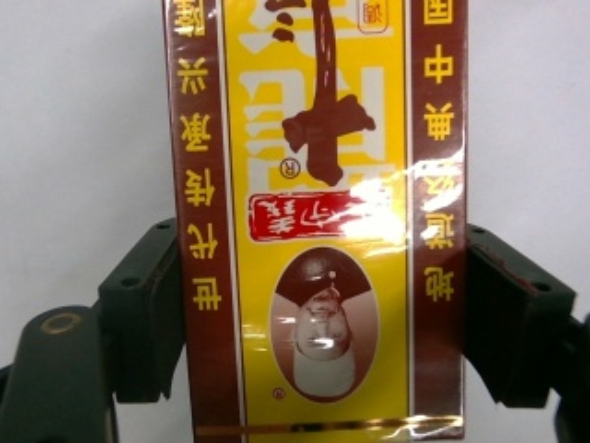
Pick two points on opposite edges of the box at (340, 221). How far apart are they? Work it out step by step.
True size ~ 5.4 cm
Opposite edges: (179, 221), (465, 221)
Size in pixels = 465 - 179 = 286 px
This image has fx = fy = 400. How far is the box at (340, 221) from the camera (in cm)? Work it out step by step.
Depth = focal length * true size / size in pixels = 400 * 5.4 / 286 = 7.6 cm
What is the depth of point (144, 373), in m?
0.066
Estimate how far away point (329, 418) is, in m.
0.078
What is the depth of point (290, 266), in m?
0.075
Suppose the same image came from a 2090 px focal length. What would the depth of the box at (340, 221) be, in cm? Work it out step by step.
Depth = focal length * true size / size in pixels = 2090 * 5.4 / 286 = 39.5 cm
